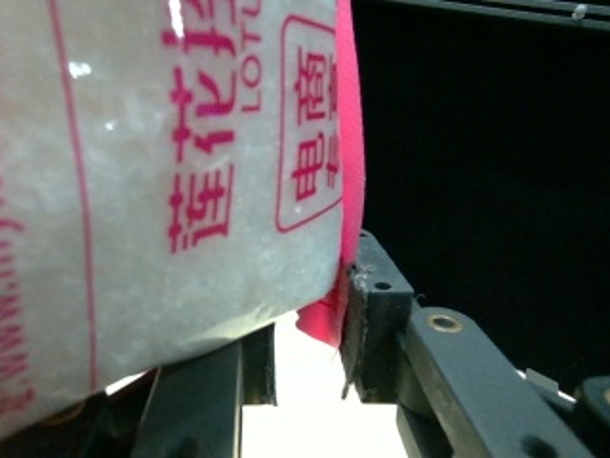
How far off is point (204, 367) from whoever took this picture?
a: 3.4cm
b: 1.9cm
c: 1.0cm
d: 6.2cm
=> d: 6.2cm
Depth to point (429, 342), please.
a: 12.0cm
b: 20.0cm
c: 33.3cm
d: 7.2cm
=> d: 7.2cm
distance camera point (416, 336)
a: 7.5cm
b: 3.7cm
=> a: 7.5cm
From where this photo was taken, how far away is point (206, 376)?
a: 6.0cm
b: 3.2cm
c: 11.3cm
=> a: 6.0cm
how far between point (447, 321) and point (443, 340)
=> 0.7cm
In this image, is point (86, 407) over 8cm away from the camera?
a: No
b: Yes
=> a: No
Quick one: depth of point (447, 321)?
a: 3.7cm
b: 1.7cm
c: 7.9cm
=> c: 7.9cm
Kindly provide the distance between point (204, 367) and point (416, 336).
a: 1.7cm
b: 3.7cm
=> b: 3.7cm
